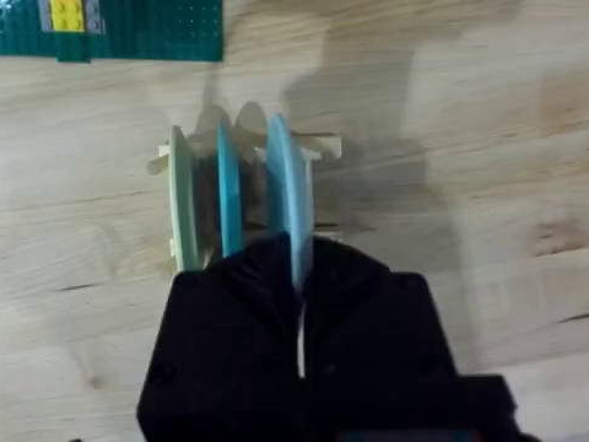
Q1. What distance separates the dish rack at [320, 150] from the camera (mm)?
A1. Roughly 314 millimetres.

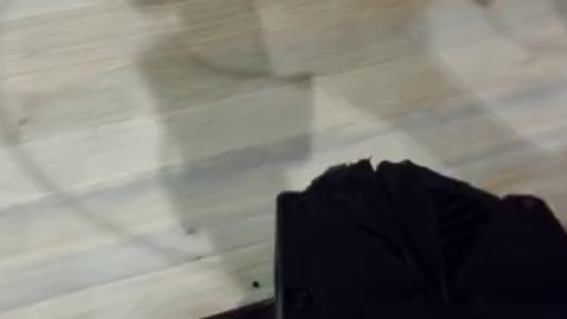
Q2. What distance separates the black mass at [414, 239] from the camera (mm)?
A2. Roughly 154 millimetres.

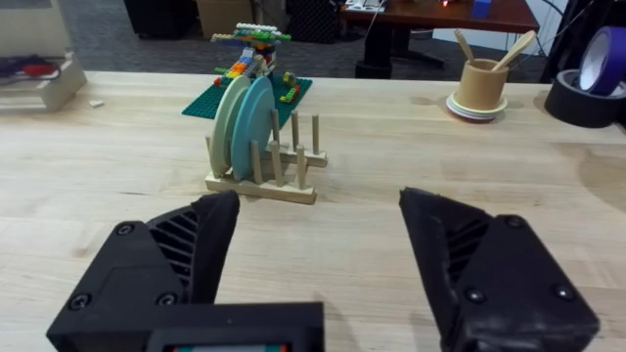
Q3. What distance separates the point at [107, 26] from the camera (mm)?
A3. Roughly 3419 millimetres.

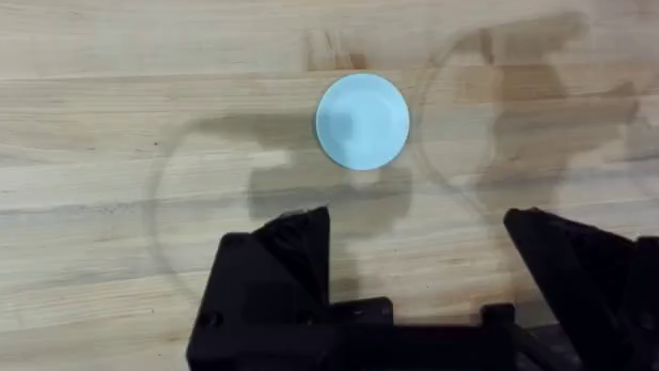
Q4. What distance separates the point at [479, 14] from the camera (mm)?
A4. Roughly 485 millimetres.

